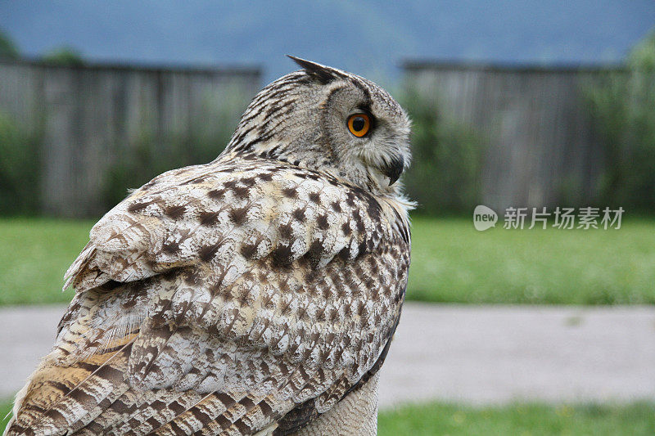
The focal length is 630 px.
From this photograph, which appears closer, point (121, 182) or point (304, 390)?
point (304, 390)

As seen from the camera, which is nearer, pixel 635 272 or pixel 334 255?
pixel 334 255

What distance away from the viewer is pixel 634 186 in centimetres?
1389

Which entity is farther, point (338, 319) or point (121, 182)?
point (121, 182)

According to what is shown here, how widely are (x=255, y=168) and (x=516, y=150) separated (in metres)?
12.8

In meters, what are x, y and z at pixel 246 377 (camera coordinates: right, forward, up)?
(-0.27, 2.10, -0.53)

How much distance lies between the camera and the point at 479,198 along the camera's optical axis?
14250mm

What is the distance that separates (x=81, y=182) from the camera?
1412 cm

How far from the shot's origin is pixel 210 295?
6.60ft

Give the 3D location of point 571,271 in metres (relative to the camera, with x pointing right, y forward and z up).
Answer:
(3.62, 9.41, -0.79)

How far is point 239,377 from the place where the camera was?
209 centimetres

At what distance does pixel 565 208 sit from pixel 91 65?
35.9ft

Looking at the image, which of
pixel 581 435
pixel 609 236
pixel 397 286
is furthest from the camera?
pixel 609 236

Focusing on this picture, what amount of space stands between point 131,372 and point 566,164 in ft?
45.7

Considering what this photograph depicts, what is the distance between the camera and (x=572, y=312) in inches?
301

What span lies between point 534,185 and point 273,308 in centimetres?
1328

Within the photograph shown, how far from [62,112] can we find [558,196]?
37.0 ft

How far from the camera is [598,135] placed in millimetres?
14195

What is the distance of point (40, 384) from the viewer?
1.96 meters

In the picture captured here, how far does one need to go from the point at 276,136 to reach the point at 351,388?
3.49ft

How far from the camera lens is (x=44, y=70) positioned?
14016 millimetres

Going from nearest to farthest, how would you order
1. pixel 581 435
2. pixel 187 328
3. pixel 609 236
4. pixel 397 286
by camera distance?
pixel 187 328 → pixel 397 286 → pixel 581 435 → pixel 609 236

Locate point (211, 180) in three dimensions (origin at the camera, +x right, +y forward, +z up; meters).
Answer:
(-0.41, 2.22, 0.13)
